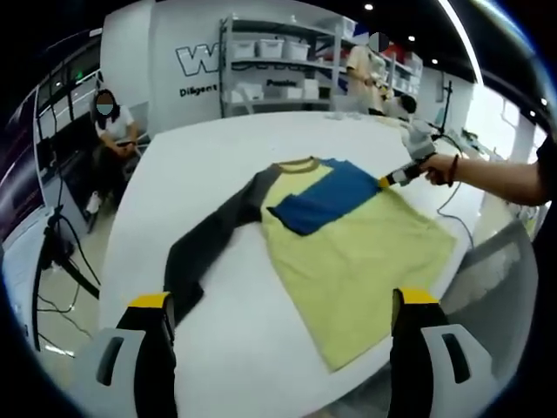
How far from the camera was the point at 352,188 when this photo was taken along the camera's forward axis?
39.5cm

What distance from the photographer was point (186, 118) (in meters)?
2.099

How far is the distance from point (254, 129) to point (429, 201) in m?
0.720

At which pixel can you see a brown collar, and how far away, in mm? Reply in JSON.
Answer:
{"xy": [298, 165], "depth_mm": 475}

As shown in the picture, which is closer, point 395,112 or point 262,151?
point 262,151

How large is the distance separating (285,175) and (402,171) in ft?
0.898

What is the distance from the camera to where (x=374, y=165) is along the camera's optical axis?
523 mm

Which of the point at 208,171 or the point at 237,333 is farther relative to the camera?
the point at 208,171

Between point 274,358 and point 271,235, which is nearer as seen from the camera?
point 274,358

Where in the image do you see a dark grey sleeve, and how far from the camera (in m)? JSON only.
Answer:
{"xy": [209, 239], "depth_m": 0.267}

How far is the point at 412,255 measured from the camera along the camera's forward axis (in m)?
0.258

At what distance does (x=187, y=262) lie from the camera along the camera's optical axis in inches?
9.25

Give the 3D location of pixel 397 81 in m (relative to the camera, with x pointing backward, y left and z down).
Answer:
(-2.722, -2.498, -2.767)

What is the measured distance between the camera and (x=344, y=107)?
132.5cm

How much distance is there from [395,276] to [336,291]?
101mm

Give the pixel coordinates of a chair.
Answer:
(79, 164)

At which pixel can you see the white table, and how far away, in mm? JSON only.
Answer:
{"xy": [218, 157], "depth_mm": 522}

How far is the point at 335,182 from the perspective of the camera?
413 mm

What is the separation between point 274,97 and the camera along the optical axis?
8.279 feet

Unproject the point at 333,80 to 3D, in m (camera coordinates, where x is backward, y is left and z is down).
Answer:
(-2.115, -0.734, -1.833)

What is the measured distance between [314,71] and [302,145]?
2864 millimetres
